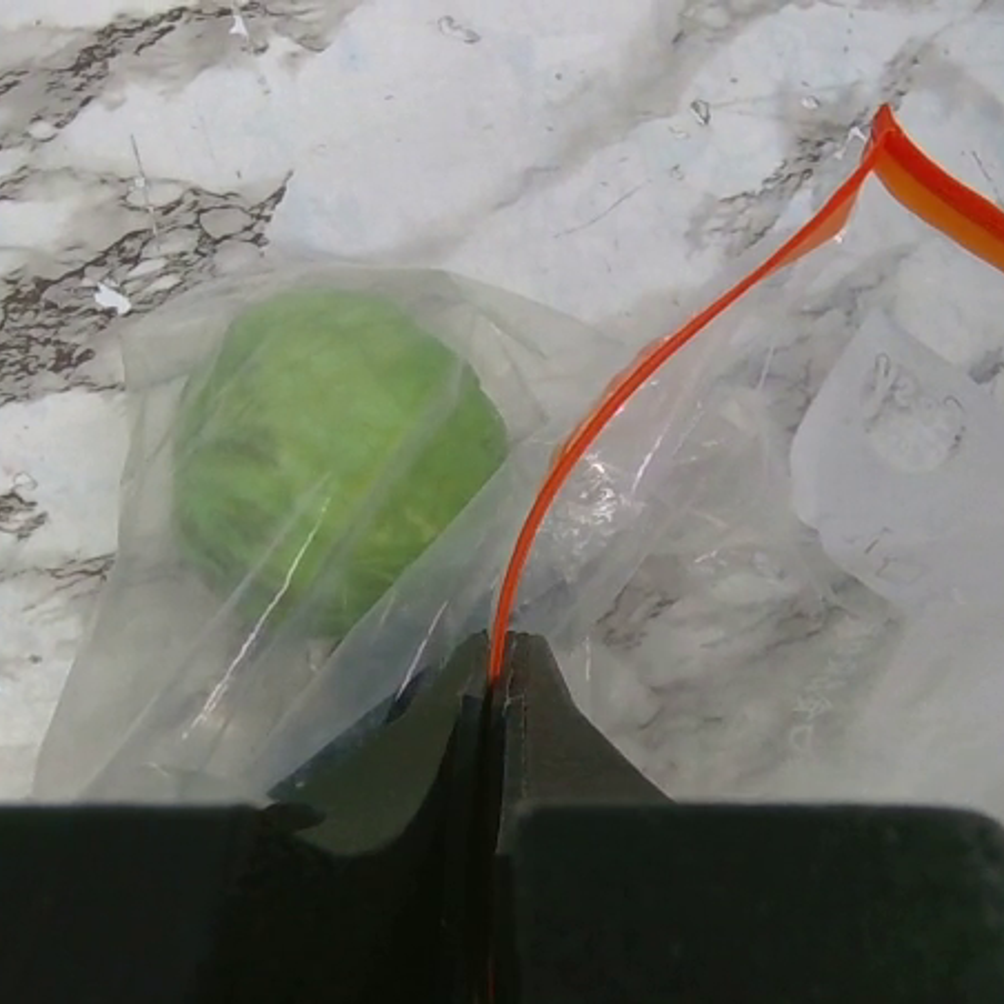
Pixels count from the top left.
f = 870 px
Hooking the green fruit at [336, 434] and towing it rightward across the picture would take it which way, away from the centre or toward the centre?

toward the centre

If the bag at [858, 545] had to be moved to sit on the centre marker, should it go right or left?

left

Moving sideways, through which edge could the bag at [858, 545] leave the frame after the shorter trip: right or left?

right

